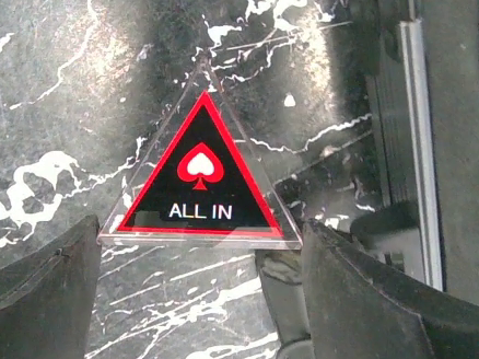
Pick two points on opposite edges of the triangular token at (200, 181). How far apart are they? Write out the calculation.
True size ≈ 6.5 cm
Edges: (199, 245), (204, 65)
Size in pixels = √((204 − 199)² + (245 − 65)²) = 180 px
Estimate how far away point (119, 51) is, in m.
0.16
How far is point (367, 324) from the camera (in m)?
0.08
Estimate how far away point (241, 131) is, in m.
0.14
